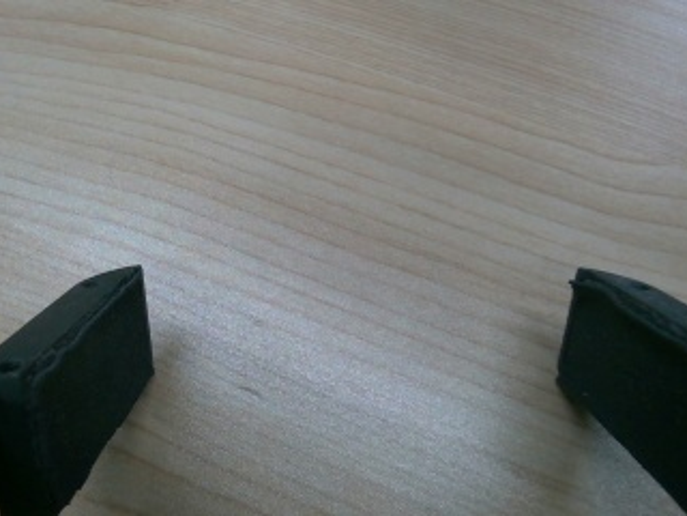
Q1. How far into the scene is point (400, 237), counting from the camera?
A: 0.7 inches
B: 4.5 inches
C: 1.3 inches
D: 2.4 inches
A1. B

Q2. What is the depth value of point (589, 400)?
A: 1.2 inches
B: 0.8 inches
C: 3.3 inches
D: 2.0 inches
A2. C

Q3. Camera-wise, point (681, 106) or point (677, 248), which is closer?
A: point (677, 248)
B: point (681, 106)
A3. A

